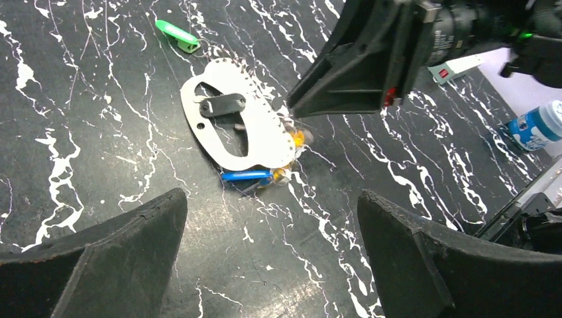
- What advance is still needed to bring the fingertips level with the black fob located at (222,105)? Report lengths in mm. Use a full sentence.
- The approach depth from the fingertips to the black fob located at (222,105) is about 155 millimetres.
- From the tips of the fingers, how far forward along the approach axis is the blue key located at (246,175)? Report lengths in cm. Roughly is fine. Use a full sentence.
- Measured along the approach axis, the fingertips are short of the blue key located at (246,175) by 8 centimetres.
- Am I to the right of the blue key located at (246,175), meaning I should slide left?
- Yes.
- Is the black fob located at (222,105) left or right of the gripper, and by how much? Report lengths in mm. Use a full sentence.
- The off-center distance of the black fob located at (222,105) from the gripper centerline is 53 millimetres to the left.
